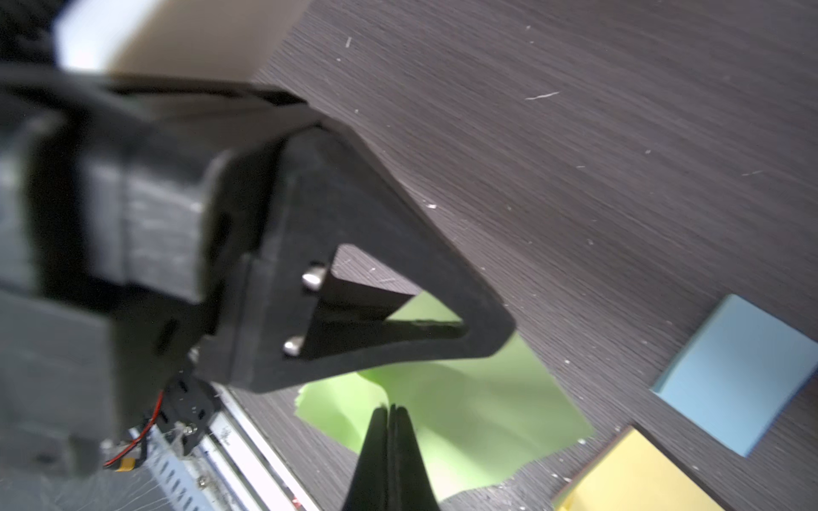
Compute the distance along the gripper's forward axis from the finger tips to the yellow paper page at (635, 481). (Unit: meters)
around 0.044 meters
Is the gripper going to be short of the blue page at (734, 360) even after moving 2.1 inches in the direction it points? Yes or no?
yes
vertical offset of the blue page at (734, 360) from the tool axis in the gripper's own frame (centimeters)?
4.5 centimeters down
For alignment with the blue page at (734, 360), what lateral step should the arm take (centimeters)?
21.0 centimeters to the right
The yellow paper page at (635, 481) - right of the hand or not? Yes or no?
yes
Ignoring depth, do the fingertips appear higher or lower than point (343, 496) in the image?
higher
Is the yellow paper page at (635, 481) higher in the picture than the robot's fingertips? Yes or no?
no
